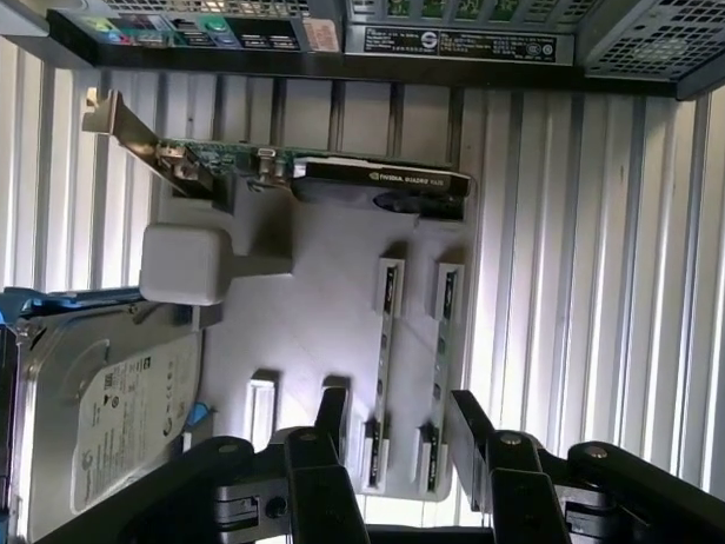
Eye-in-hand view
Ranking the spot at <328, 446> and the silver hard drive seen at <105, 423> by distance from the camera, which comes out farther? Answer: The silver hard drive seen at <105, 423>.
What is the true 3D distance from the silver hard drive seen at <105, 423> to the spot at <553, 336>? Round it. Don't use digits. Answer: Ten inches.
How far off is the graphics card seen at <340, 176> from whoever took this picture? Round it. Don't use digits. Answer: Nine inches.
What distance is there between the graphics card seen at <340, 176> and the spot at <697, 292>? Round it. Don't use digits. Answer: Ten inches.
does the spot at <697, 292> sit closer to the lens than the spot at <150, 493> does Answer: No.
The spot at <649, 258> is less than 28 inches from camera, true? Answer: Yes.
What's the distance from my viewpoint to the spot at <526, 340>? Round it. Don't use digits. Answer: Twelve inches.
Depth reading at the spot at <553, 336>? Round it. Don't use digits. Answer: Twelve inches.
